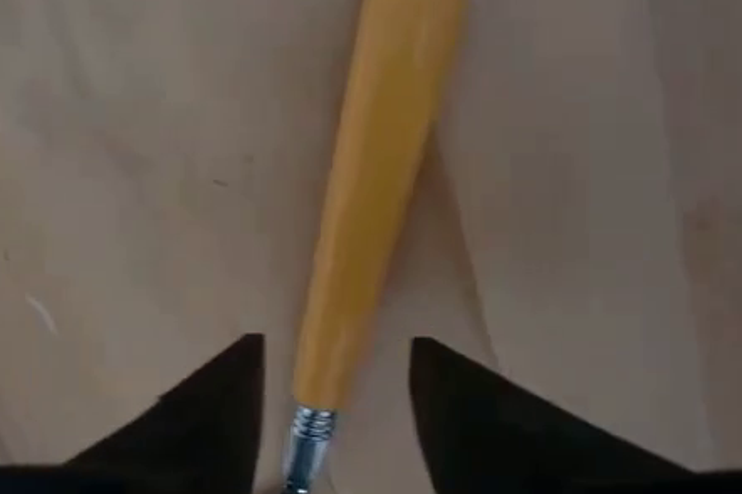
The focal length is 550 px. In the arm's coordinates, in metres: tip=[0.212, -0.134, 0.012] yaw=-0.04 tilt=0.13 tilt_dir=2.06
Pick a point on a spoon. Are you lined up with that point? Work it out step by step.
Spoon: at (355, 276)
Where the gripper would land: (346, 338)
Gap right in the image: about 0.001 m
Gap up in the image: about 0.015 m
Image right, in the arm's axes = (cos(yaw), sin(yaw)) = (cos(-0.04), sin(-0.04)) = (0.999, -0.040)
Image up, in the arm's axes = (-sin(yaw), cos(yaw)) = (0.040, 0.999)
Move = gap right * image right + gap up * image up = 0.001 * (0.999, -0.040) + 0.015 * (0.040, 0.999) = (0.002, 0.015) m
Target = tip + move = (0.212, -0.134) + (0.002, 0.015) = (0.214, -0.119) m
Distance to move = sqrt(0.002^2 + 0.015^2) = 0.015 m
Lined up (within 0.02 m)? 0.015 < 0.02, so yes
